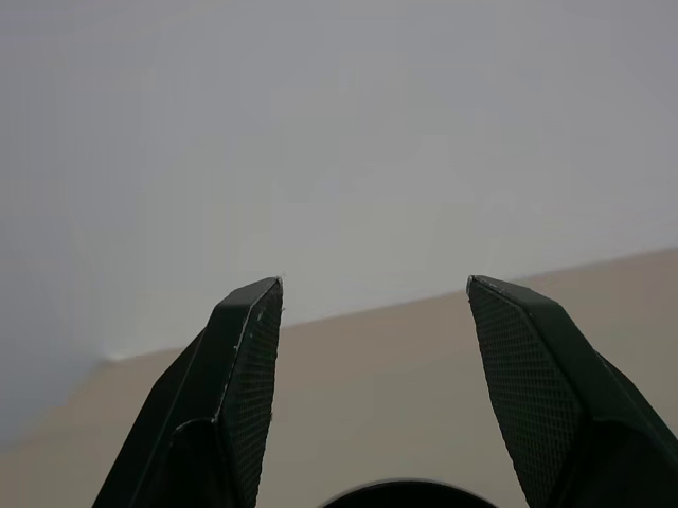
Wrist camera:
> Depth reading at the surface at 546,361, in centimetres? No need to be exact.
~7 centimeters
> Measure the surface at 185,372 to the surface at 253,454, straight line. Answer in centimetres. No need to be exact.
~2 centimeters
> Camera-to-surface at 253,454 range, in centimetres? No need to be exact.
~7 centimeters
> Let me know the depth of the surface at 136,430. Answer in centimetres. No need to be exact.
~6 centimeters
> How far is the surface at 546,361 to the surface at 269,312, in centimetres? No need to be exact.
~5 centimeters
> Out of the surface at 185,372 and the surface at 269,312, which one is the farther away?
the surface at 269,312
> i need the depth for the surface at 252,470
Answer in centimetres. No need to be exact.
~7 centimeters
